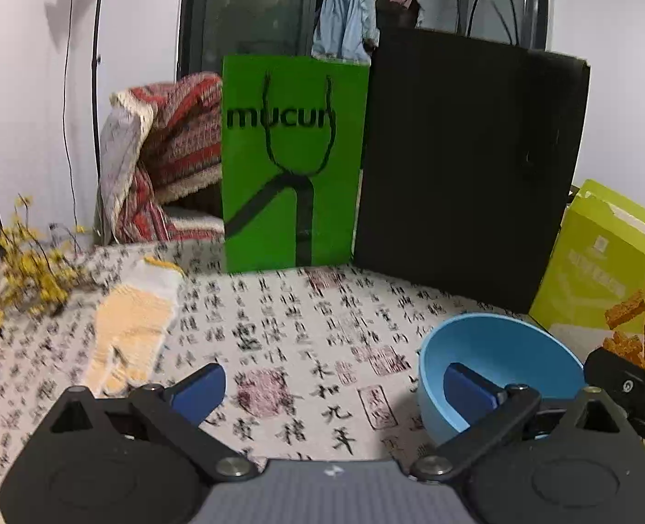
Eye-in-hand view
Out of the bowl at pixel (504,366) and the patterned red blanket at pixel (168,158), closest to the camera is the bowl.
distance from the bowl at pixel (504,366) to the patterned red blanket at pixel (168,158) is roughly 92 cm
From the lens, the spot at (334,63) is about 36 cm away.
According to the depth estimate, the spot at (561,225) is 34 cm from the camera.
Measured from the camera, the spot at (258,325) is 36 cm away.
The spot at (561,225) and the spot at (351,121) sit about 29 cm from each other.
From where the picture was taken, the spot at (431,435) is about 21 cm away.
